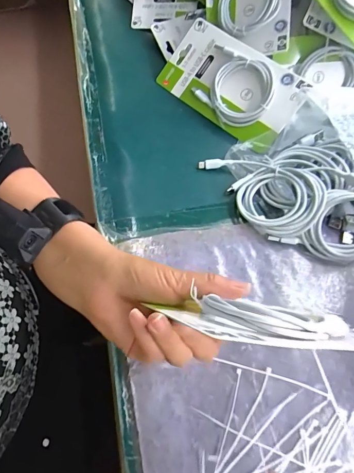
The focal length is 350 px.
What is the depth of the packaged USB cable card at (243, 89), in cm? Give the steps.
Edges: (177, 46), (289, 120)
Real size ≈ 17.5 cm
Apparent size = √((289 - 177)² + (120 - 46)²) = 134 px
Distance = focal length × real size / apparent size = 350 × 17.5 / 134 = 45.7 cm
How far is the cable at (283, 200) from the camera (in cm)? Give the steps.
Edges: (235, 202), (326, 202)
Real size ≈ 10.2 cm
Apparent size = 326 - 235 = 91 px
Distance = focal length × real size / apparent size = 350 × 10.2 / 91 = 39.2 cm
